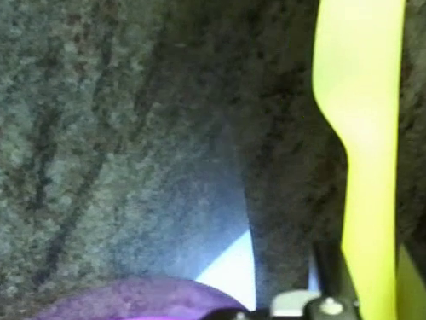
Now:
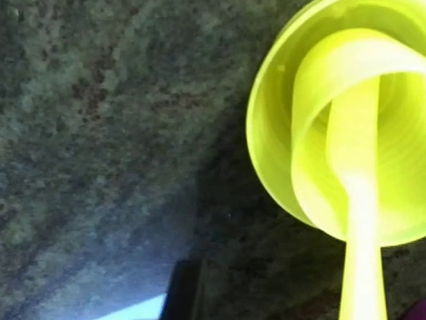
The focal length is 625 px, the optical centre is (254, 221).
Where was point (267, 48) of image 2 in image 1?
out of view
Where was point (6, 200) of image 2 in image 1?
out of view
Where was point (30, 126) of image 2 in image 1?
out of view
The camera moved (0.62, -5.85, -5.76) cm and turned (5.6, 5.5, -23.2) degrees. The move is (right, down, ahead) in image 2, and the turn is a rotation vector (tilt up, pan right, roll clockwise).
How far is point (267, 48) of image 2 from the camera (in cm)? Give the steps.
Match in image 1: out of view, so can't triangulate
Estimated depth: about 29.9 cm
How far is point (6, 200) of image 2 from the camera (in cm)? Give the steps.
Match in image 1: out of view, so can't triangulate
Estimated depth: about 33.1 cm
